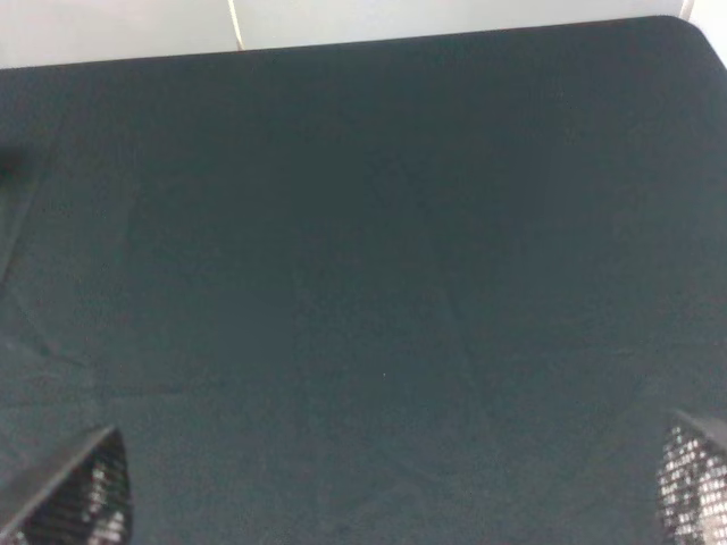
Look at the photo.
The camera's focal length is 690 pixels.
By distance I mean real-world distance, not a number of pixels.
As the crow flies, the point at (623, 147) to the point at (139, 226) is 37.7cm.
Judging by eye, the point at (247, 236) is 50.1cm from the camera.
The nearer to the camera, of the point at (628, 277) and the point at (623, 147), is the point at (628, 277).
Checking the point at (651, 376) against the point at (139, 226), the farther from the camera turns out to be the point at (139, 226).
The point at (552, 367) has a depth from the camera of 42.1cm.
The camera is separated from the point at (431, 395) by 41.2cm.
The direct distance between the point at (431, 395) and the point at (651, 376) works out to 13.1cm.
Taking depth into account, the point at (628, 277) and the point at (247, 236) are 26.5cm apart.
